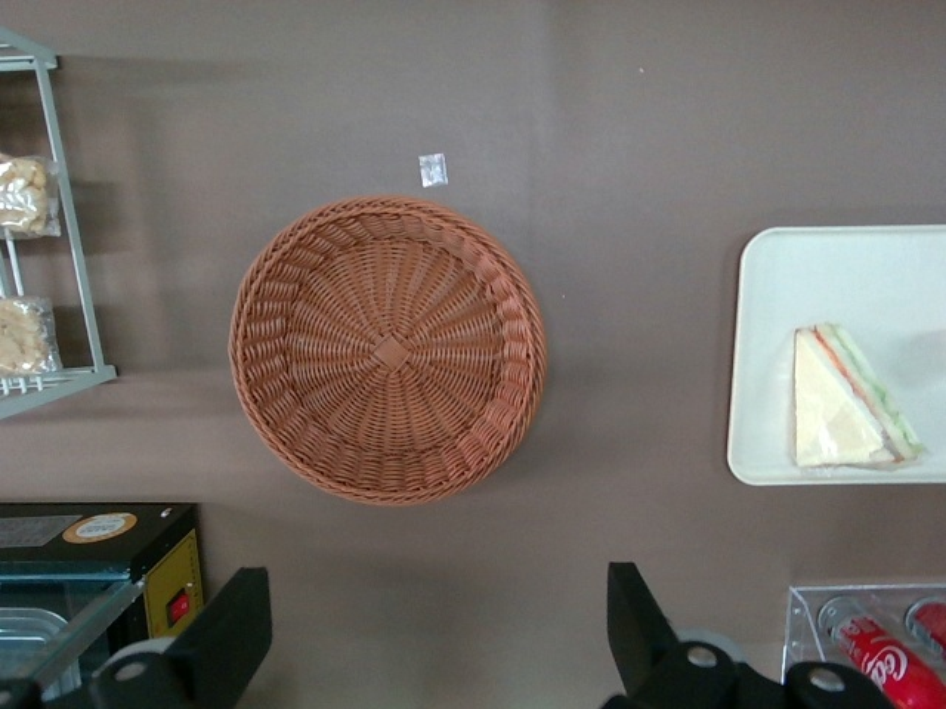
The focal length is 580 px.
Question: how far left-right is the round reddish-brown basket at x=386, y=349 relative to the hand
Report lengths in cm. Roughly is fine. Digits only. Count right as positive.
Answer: -8

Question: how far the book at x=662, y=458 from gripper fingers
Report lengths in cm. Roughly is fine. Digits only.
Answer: No book in this image.

